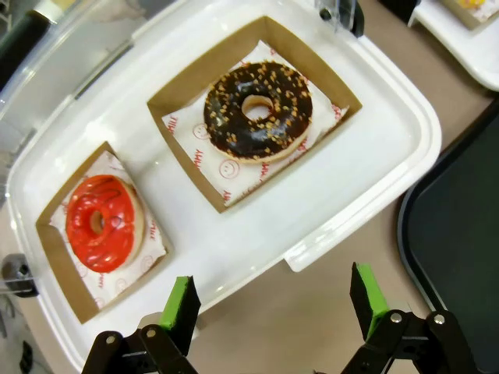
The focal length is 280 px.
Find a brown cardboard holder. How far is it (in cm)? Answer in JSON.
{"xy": [181, 91], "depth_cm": 25.1}
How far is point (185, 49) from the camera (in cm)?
28.3
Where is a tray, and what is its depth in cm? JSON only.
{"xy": [383, 148], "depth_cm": 22.5}
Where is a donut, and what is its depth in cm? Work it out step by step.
Position in the image: (273, 85)
Opposite edges: (203, 112), (311, 112)
Apparent span = 311 - 203 = 108 px
Physical span ≈ 8.9 cm
Distance = focal length * physical span / apparent span = 280 * 8.9 / 108 = 23.1 cm
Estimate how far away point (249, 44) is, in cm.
25.0
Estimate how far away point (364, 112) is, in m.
0.23
